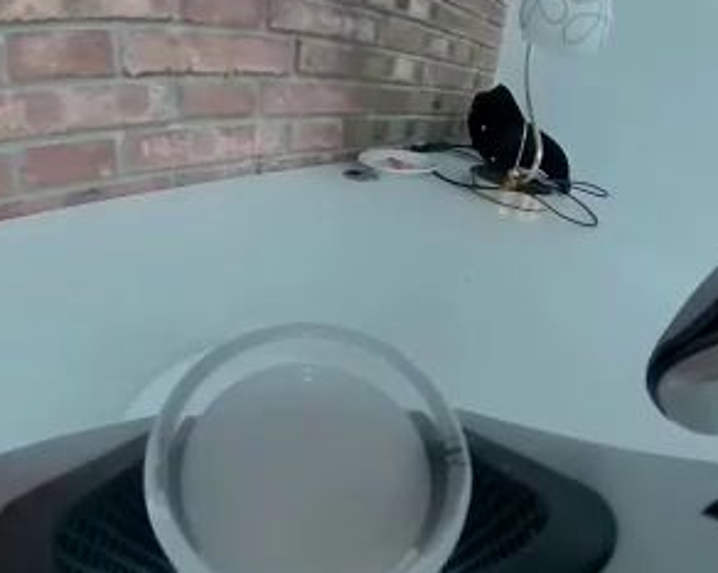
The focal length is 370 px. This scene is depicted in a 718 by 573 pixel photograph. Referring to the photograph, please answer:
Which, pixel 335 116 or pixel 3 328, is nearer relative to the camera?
pixel 3 328

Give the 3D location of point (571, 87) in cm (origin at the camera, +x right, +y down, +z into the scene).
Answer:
(53.2, -46.4, 78.1)

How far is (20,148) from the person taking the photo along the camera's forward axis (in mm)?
264

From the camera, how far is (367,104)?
59.7 cm

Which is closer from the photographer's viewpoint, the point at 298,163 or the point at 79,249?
the point at 79,249

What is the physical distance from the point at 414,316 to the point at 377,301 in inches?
1.25

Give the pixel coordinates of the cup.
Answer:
(306, 475)

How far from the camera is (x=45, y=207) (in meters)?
0.312

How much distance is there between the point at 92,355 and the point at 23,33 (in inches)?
12.29

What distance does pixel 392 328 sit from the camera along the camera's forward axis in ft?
0.922

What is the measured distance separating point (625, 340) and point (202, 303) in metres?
0.368

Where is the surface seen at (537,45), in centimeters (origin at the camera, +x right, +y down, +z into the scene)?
(26.3, -32.9, 44.4)

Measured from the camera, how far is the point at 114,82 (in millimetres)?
301

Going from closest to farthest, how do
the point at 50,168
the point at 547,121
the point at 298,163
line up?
the point at 50,168, the point at 298,163, the point at 547,121

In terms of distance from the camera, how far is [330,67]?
1.642 feet

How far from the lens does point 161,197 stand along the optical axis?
0.392 metres

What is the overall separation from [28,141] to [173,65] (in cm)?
18.0

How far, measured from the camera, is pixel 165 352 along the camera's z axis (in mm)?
216
